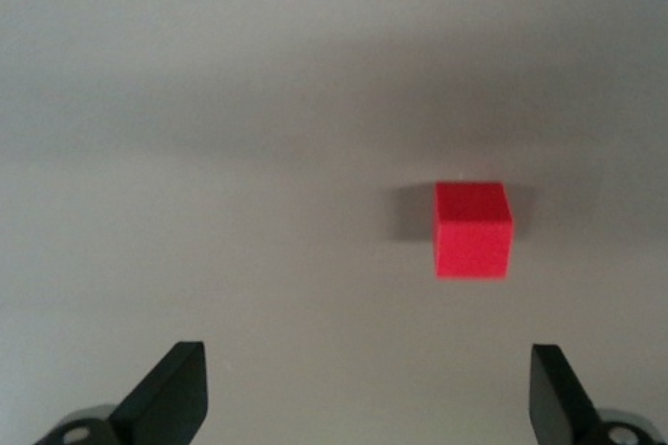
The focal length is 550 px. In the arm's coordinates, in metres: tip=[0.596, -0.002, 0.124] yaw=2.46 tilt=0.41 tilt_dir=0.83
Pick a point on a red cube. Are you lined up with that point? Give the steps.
Red cube: at (473, 229)
Spot straight below the gripper: (387, 169)
Offset right in the picture ≈ 0.042 m
Offset up in the picture ≈ -0.016 m
Picture right, in the arm's axes = (cos(yaw), sin(yaw)) = (cos(2.46), sin(2.46)) = (-0.777, 0.630)
Picture up, in the arm's axes = (-sin(yaw), cos(yaw)) = (-0.630, -0.777)
Move = offset right × picture right + offset up × picture up = 0.042 × (-0.777, 0.630) + (-0.016) × (-0.630, -0.777) = (-0.023, 0.039) m
Goal = tip + move = (0.596, -0.002) + (-0.023, 0.039) = (0.573, 0.037) m
Length of the move = √((-0.023)² + 0.039²) = 0.045 m
Lined up (within 0.02 m)? 0.045 ≥ 0.02, so no
